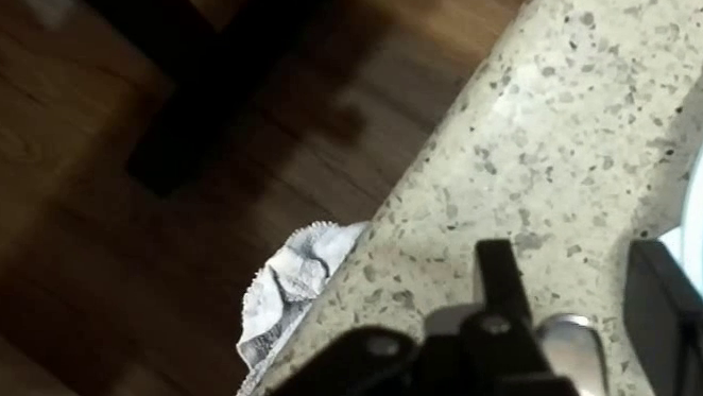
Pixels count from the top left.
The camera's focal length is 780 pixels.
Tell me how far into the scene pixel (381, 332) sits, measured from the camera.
0.123 m

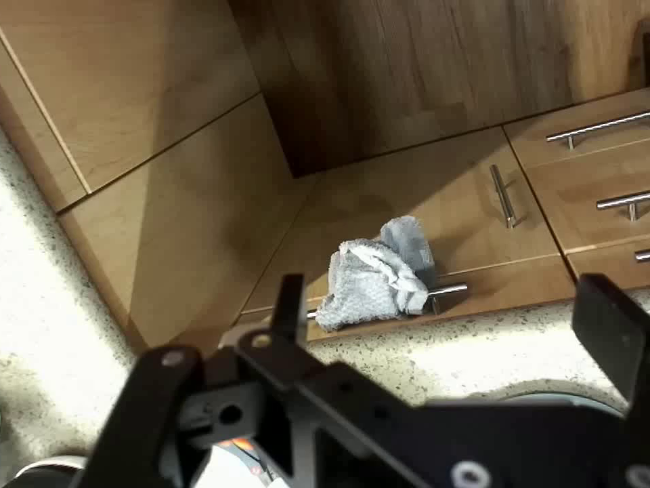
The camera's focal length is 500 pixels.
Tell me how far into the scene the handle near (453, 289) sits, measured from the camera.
0.507 m

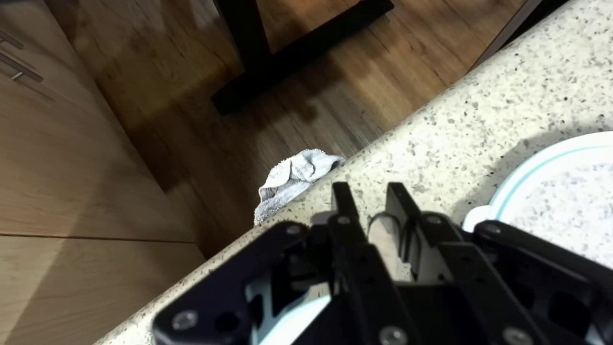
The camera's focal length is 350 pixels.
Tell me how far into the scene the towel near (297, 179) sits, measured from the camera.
0.349 m

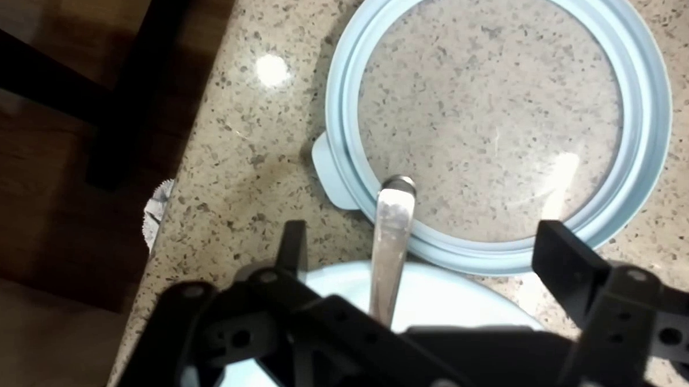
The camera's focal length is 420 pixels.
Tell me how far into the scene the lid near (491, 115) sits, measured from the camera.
0.247 m

